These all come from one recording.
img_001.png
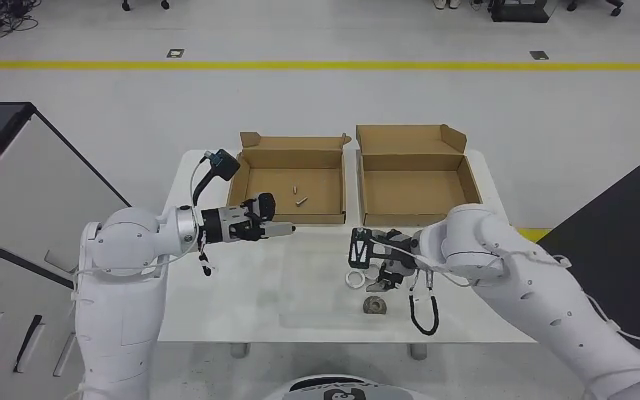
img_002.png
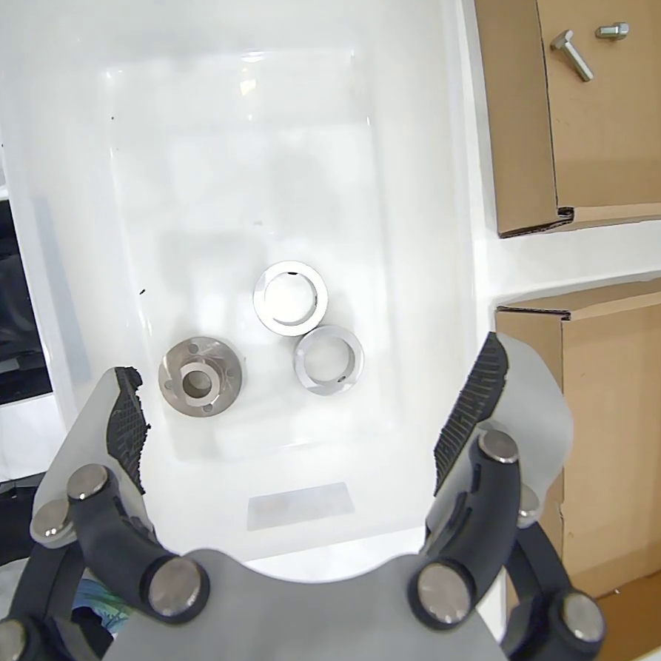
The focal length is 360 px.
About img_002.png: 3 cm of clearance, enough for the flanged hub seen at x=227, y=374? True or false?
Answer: False
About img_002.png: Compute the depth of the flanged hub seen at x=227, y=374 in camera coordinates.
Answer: 24.4 cm
